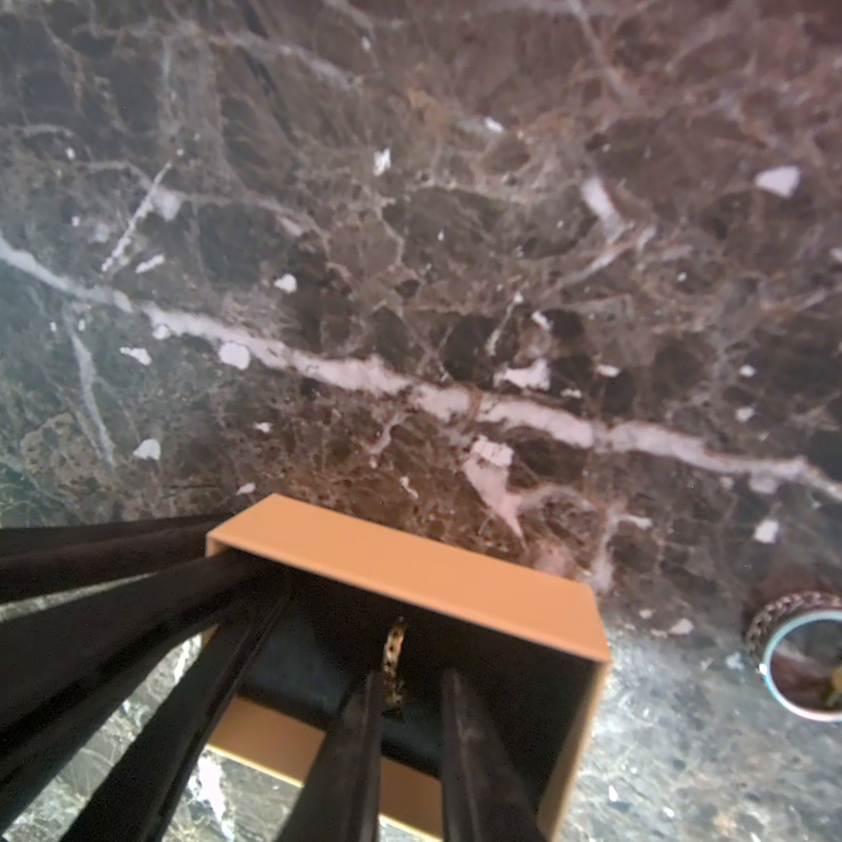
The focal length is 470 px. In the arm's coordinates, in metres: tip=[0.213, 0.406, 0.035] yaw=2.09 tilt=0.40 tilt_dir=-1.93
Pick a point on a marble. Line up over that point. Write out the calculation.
Marble: at (573, 285)
Where the gripper would land: (418, 674)
Offset right in the picture: about 0.028 m
Offset up in the picture: about 0.077 m
Picture right, in the arm's axes = (cos(yaw), sin(yaw)) = (cos(2.09), sin(2.09)) = (-0.496, 0.868)
Picture up, in the arm's axes = (-sin(yaw), cos(yaw)) = (-0.868, -0.496)
Move = offset right * picture right + offset up * picture up = 0.028 * (-0.496, 0.868) + 0.077 * (-0.868, -0.496) = (-0.081, -0.014) m
Goal = tip + move = (0.213, 0.406) + (-0.081, -0.014) = (0.132, 0.392) m
Length of the move = sqrt((-0.081)^2 + (-0.014)^2) = 0.082 m
Lined up to begin with (within 0.02 m)? 0.082 >= 0.02, so no
